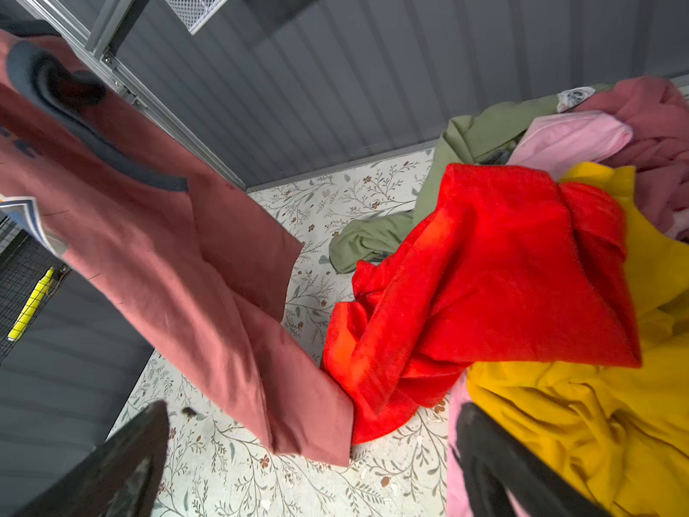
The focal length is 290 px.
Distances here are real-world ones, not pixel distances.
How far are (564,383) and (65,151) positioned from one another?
1.481ft

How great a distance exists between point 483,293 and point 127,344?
2.664ft

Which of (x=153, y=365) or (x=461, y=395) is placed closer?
(x=461, y=395)

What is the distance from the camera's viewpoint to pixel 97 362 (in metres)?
0.628

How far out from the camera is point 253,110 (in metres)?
0.639

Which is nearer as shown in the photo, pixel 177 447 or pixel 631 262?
pixel 631 262

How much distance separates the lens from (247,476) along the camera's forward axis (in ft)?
1.318

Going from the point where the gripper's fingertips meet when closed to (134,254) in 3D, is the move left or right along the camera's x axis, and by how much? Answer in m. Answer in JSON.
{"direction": "left", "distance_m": 0.150}

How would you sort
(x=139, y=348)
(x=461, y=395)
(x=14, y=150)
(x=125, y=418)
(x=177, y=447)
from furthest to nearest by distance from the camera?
(x=139, y=348)
(x=125, y=418)
(x=177, y=447)
(x=461, y=395)
(x=14, y=150)

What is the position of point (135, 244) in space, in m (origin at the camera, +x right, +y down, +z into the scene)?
(-0.161, -0.010, 0.207)

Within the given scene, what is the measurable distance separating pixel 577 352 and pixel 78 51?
38.11 inches

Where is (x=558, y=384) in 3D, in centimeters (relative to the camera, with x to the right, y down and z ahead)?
(17.3, 9.6, 26.1)

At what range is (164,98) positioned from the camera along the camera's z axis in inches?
27.02

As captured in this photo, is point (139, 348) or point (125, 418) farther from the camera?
point (139, 348)

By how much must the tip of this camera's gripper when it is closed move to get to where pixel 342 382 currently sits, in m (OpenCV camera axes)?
(0.008, 0.068, 0.203)

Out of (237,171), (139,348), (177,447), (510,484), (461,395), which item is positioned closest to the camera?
(510,484)

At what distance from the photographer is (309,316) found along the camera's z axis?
1.605ft

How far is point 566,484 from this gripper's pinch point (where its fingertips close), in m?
0.065

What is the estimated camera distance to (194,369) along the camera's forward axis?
223 millimetres

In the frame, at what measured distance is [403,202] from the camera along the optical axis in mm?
506

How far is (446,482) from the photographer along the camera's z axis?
296 millimetres

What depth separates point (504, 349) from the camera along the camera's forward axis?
0.731 ft

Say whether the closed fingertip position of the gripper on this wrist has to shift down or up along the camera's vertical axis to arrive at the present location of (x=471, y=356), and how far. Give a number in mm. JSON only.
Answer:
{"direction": "down", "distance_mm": 22}

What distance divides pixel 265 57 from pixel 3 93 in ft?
1.373

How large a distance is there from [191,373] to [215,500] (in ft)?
1.015

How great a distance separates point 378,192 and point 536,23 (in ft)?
0.950

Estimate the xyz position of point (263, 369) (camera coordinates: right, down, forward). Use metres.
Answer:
(-0.076, 0.096, 0.264)
